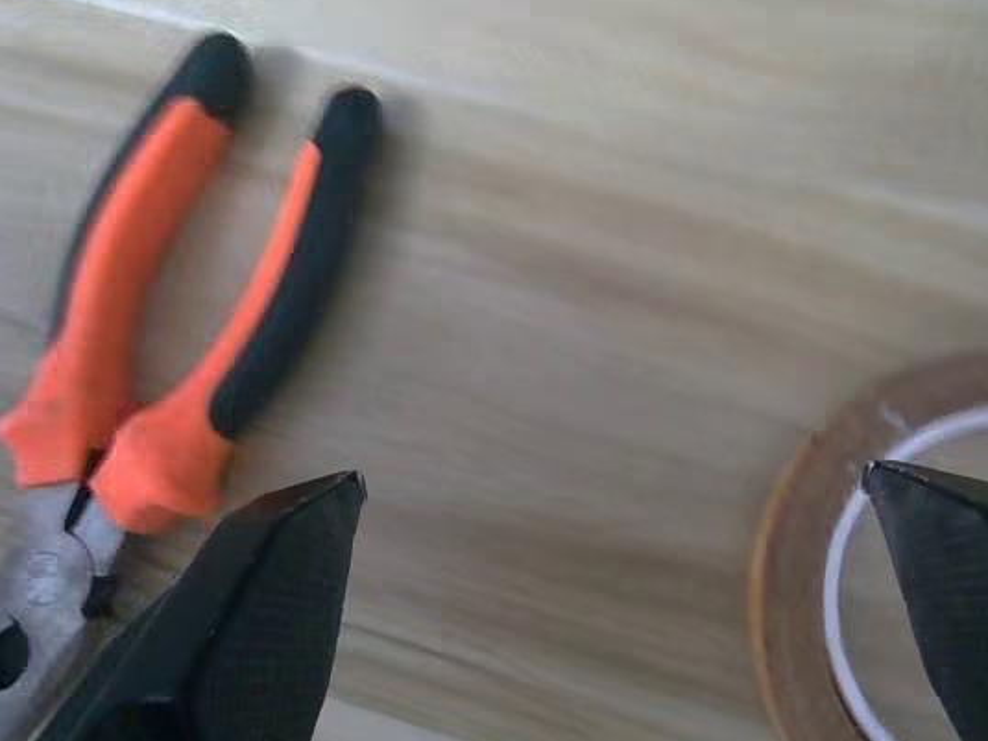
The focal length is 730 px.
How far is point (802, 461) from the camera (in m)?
0.156
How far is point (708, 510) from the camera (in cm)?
15.6
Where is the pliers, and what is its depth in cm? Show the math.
Pixel: (159, 472)
Opposite edges: (35, 372), (231, 453)
Span in the image = √((231 − 35)² + (453 − 372)²) = 212 px
Actual span ≈ 4.3 cm
Distance from the camera = focal length × actual span ÷ span in the image = 730 × 4.3 ÷ 212 = 14.8 cm
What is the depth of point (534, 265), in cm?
16.5
